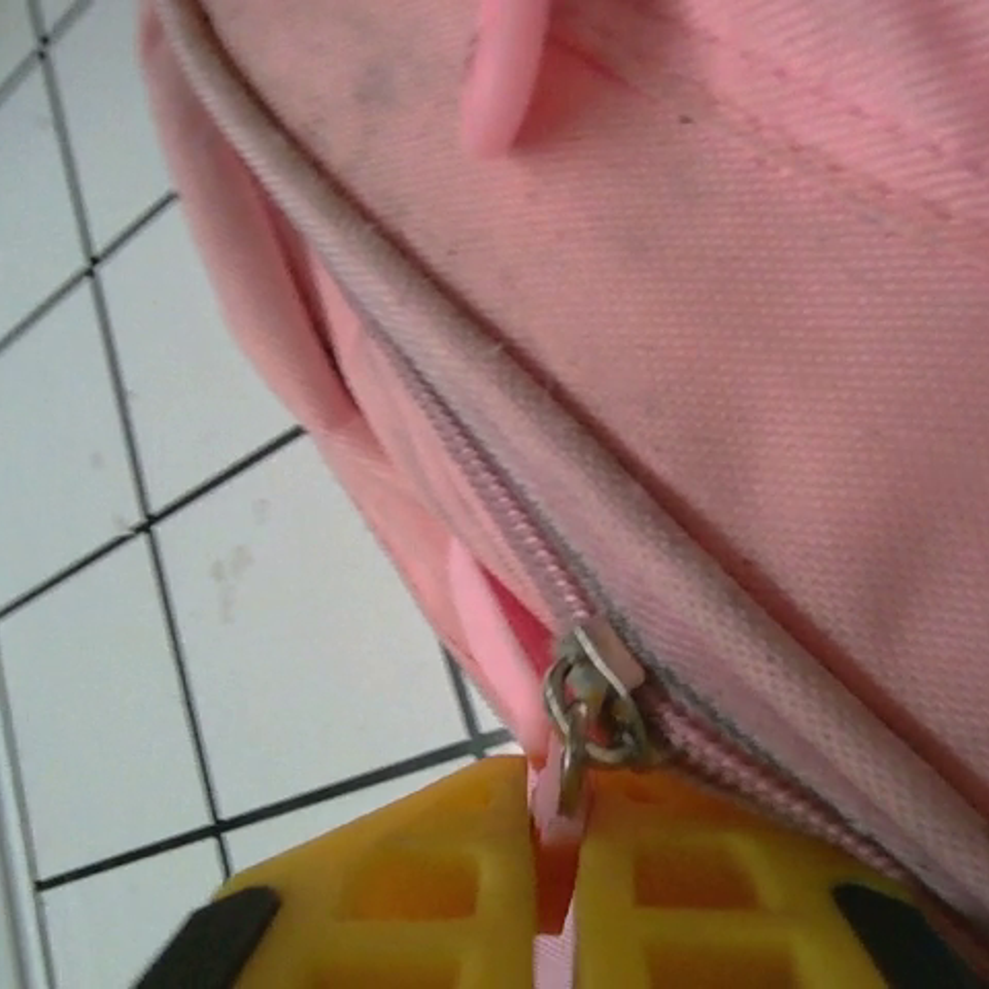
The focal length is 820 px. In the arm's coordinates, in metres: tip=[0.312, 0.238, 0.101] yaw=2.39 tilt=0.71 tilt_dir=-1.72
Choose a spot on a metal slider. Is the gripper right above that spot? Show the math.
Metal slider: at (594, 699)
Where the gripper would land: (735, 700)
Offset right in the image ~ 0.012 m, after correcting for the viewing angle (in raw pixels, the point is left of the landing spot)
Offset up in the image ~ 0.014 m
Image right, in the arm's axes = (cos(yaw), sin(yaw)) = (cos(2.39), sin(2.39)) = (-0.731, 0.683)
Image up, in the arm's axes = (-sin(yaw), cos(yaw)) = (-0.683, -0.731)
Move = offset right * image right + offset up * image up = 0.012 * (-0.731, 0.683) + 0.014 * (-0.683, -0.731) = (-0.018, -0.002) m
New position = tip + move = (0.312, 0.238) + (-0.018, -0.002) = (0.294, 0.236) m
Length of the move = sqrt((-0.018)**2 + (-0.002)**2) = 0.018 m
Lined up (within 0.02 m)? 0.018 < 0.02, so yes
